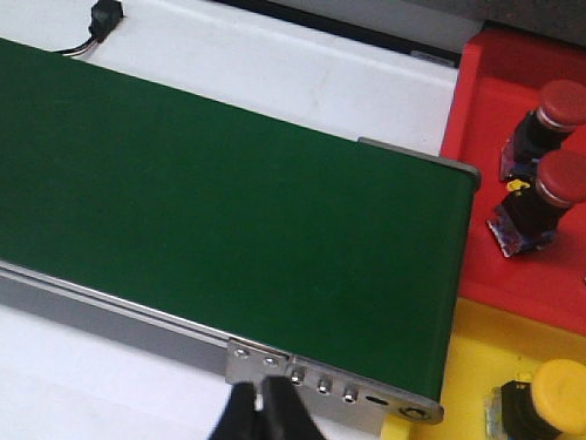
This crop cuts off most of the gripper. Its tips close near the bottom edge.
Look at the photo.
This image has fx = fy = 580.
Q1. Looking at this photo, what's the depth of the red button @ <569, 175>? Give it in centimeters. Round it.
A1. 35 centimetres

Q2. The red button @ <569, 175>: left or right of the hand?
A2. right

